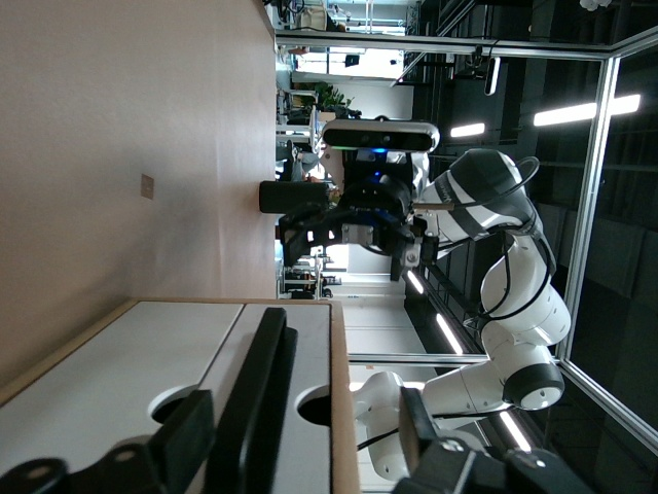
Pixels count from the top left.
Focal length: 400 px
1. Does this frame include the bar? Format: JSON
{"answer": true}
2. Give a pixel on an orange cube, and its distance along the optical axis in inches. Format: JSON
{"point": null, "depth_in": null}
